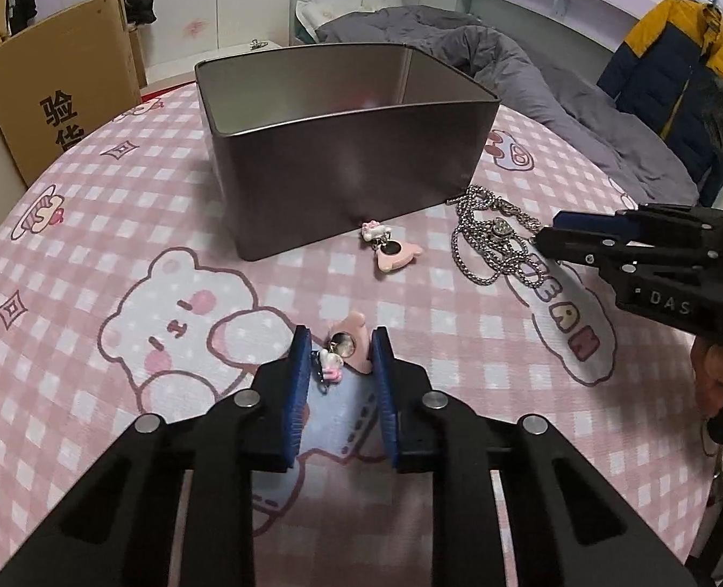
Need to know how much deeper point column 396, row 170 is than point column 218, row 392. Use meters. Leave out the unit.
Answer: 0.031
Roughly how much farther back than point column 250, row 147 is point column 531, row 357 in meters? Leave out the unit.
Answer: 0.039
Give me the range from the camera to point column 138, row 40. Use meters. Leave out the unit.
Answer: 0.730
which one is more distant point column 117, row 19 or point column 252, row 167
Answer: point column 117, row 19
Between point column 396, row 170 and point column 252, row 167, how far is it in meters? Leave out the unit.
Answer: 0.068
